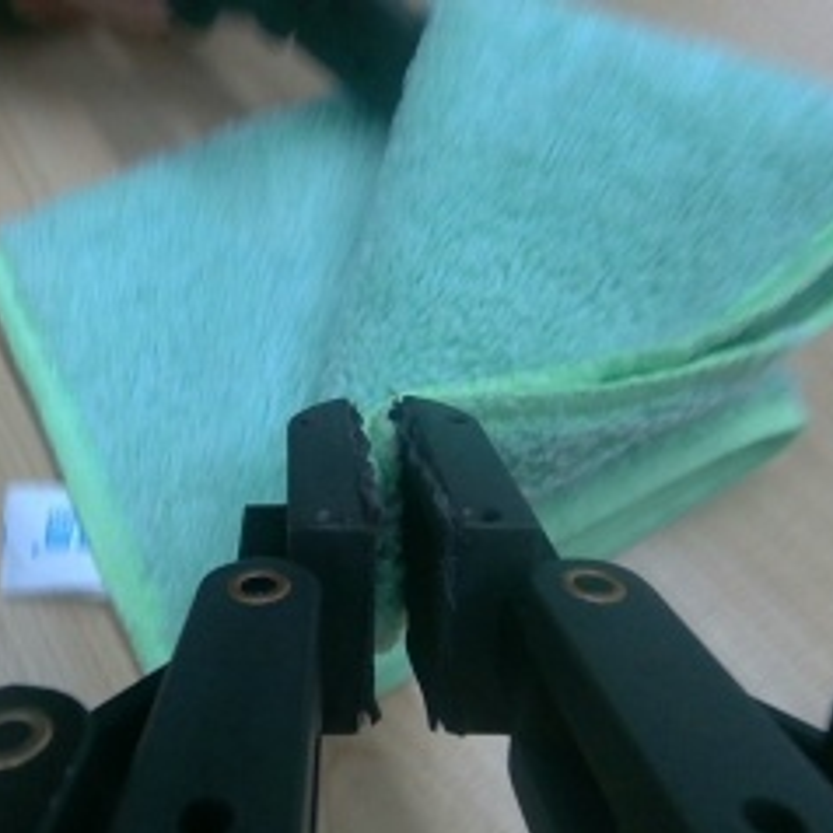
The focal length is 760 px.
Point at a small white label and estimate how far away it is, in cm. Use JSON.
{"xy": [47, 547], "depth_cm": 14.8}
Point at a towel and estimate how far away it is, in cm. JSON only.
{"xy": [554, 253], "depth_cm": 13.8}
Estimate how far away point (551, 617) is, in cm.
6.5
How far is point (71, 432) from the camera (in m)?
0.158
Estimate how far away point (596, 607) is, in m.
0.065
